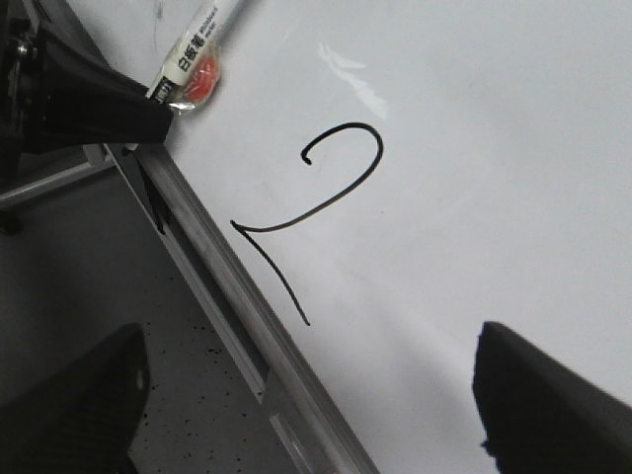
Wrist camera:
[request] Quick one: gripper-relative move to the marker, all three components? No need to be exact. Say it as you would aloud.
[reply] six centimetres left; eight centimetres up; twenty centimetres forward
